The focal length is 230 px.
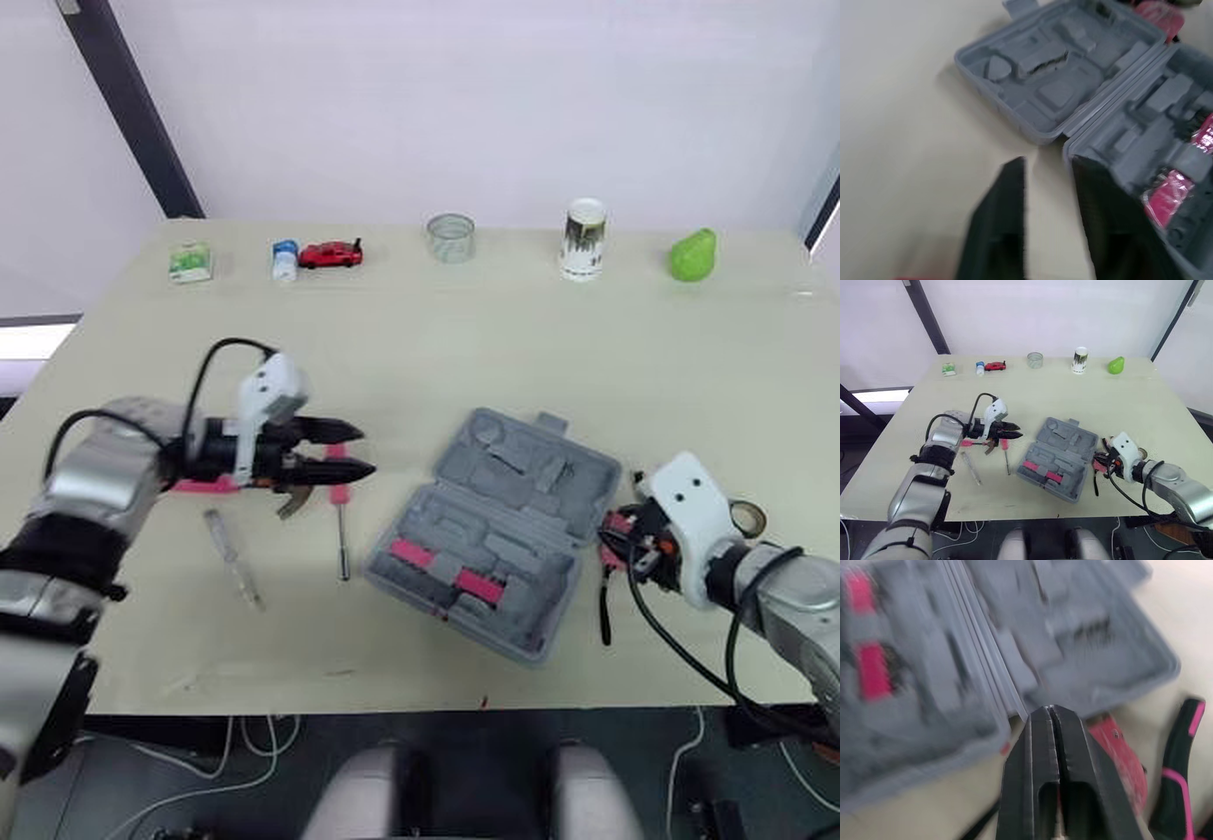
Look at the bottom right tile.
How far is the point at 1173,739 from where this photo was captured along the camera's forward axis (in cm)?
15.2

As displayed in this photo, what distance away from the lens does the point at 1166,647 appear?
168 mm

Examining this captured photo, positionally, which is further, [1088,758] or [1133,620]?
[1133,620]

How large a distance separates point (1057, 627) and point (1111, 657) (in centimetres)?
5.0

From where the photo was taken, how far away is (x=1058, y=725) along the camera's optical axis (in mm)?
75

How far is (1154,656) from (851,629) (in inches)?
9.25

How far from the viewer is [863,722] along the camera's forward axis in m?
0.150

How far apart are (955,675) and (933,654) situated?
0.027m

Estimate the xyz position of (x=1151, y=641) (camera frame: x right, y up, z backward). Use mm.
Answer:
(95, 45, -171)

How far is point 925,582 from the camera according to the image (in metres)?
0.204

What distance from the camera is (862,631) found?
6.97 inches

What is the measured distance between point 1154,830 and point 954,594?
0.228 metres

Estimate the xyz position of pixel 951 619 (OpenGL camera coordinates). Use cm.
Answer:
(-6.2, 6.7, -18.7)

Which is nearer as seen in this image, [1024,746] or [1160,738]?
[1024,746]

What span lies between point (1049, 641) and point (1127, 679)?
0.066 m

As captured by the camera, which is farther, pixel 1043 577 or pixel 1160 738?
pixel 1043 577

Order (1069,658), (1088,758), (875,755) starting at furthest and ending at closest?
(1069,658) > (875,755) > (1088,758)

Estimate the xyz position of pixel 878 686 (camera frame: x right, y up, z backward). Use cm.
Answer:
(-10.2, 0.9, -15.6)

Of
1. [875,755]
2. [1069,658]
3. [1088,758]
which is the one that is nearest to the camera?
[1088,758]

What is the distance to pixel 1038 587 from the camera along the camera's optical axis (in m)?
0.202

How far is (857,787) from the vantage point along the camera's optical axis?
13.6cm

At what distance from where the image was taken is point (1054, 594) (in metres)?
0.198

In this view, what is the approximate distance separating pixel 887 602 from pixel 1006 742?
0.162 m
